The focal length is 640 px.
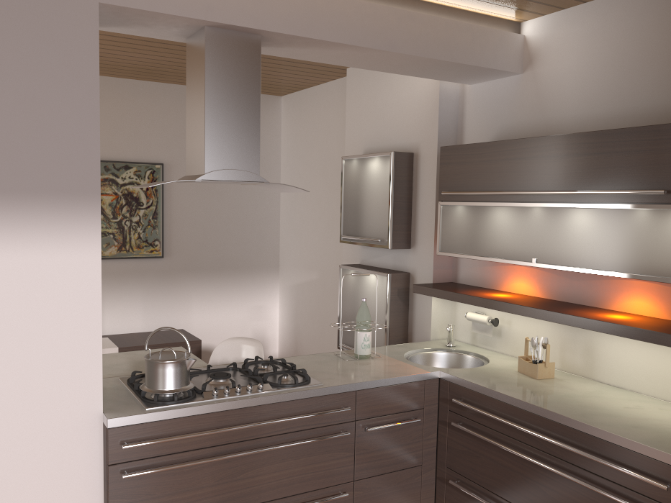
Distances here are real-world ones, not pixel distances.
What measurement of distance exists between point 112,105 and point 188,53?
2660mm

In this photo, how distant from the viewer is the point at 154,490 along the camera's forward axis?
2.47 metres

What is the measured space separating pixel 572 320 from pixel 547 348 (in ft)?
0.96

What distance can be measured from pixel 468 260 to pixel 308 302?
2061mm

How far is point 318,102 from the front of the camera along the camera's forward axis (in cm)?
531

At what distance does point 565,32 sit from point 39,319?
107 inches

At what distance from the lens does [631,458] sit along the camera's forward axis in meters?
2.27

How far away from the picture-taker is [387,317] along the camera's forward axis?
13.0ft

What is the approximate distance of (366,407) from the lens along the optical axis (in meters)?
2.96

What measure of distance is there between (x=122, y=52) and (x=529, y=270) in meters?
2.98

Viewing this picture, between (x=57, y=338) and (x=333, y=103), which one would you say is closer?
(x=57, y=338)

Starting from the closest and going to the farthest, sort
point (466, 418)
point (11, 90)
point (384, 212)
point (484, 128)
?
point (11, 90) → point (466, 418) → point (484, 128) → point (384, 212)

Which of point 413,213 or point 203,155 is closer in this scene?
point 203,155

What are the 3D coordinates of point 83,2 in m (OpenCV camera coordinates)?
(-0.90, -0.89, 2.29)

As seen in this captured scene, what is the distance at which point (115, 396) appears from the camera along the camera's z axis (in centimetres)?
263

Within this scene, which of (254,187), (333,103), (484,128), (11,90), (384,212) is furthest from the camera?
(254,187)

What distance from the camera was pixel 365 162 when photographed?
4167 mm

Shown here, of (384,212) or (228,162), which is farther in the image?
(384,212)

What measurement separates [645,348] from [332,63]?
2.00 m

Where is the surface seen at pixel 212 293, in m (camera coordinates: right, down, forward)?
(-1.10, 0.38, 5.71)

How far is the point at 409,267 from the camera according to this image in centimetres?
404

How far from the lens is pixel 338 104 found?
199 inches

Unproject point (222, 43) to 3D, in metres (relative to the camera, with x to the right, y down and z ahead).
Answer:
(-0.47, -0.86, 2.64)
